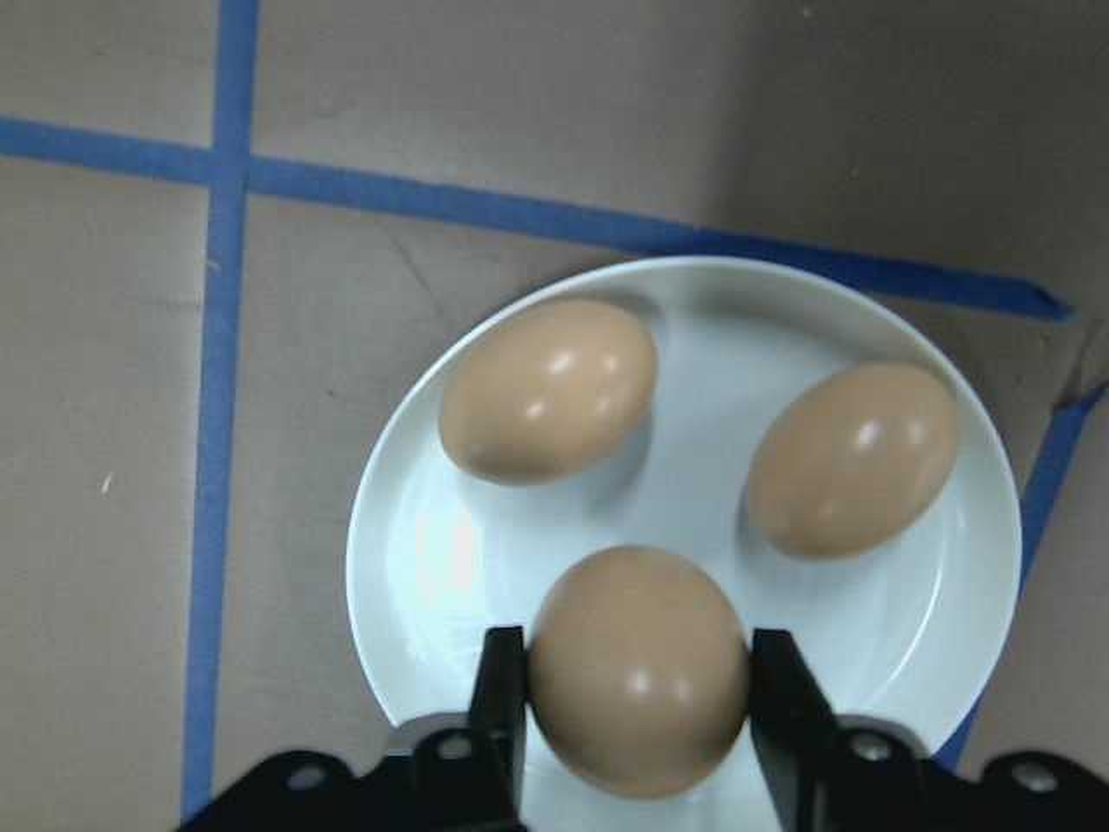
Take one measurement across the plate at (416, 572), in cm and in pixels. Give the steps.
Physical size ≈ 17.3 cm
Edges: (361, 481), (1017, 513)
Apparent size = sqrt((1017 - 361)^2 + (513 - 481)^2) = 657 px
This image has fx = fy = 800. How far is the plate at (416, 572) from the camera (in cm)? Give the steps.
Distance from the camera = focal length * physical size / apparent size = 800 * 17.3 / 657 = 21.1 cm
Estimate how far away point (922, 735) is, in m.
0.23
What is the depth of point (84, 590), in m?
0.24
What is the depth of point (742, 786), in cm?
25.1
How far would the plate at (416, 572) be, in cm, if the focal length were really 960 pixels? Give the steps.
Distance from the camera = focal length * physical size / apparent size = 960 * 17.3 / 657 = 25.3 cm
